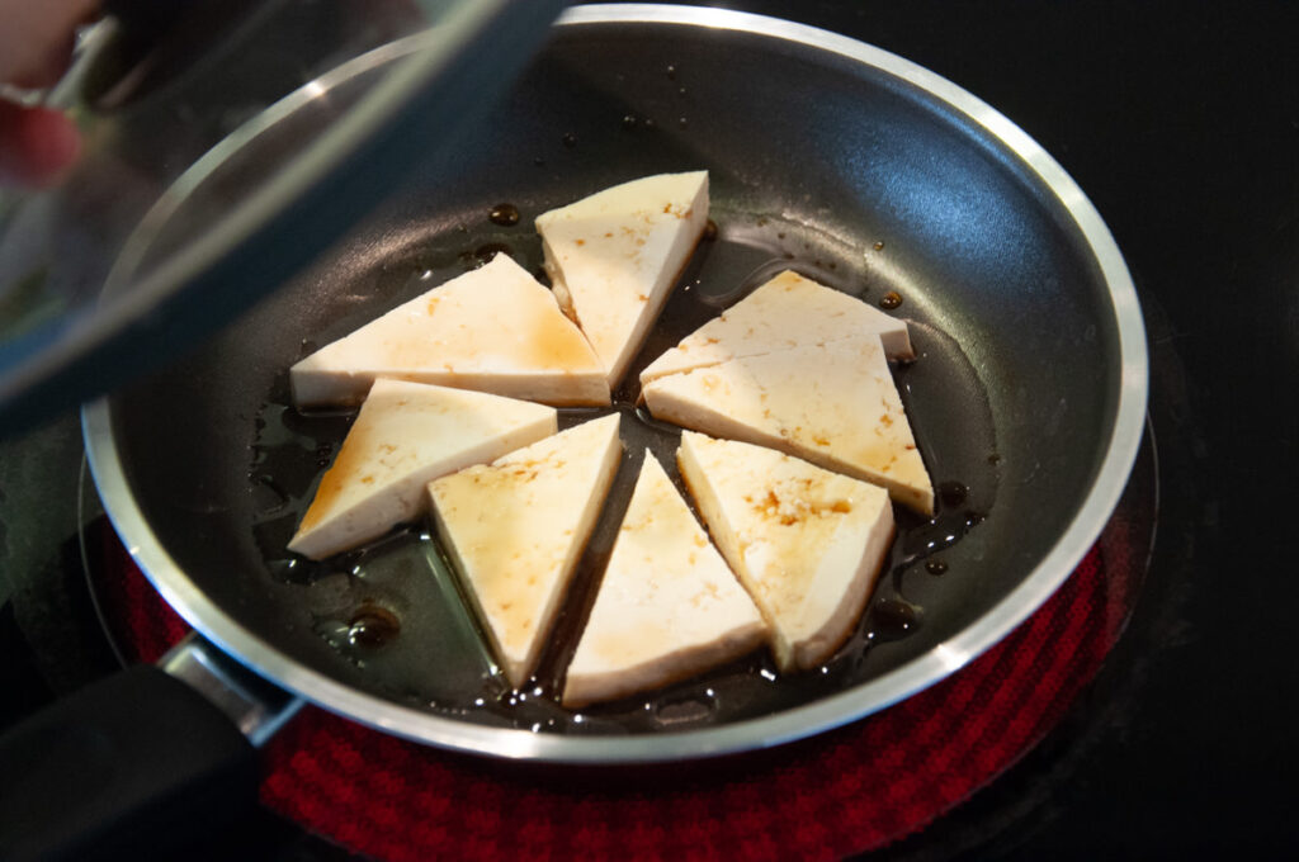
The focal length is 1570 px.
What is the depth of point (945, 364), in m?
0.375
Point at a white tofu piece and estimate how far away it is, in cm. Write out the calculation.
Position in the image: (464, 345)
Edges: (289, 369), (584, 337)
Apparent size = √((584 - 289)² + (369 - 337)²) = 297 px
Real size ≈ 7.0 cm
Depth = focal length × real size / apparent size = 1570 × 7.0 / 297 = 37.0 cm
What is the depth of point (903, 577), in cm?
33.6
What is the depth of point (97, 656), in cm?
32.6
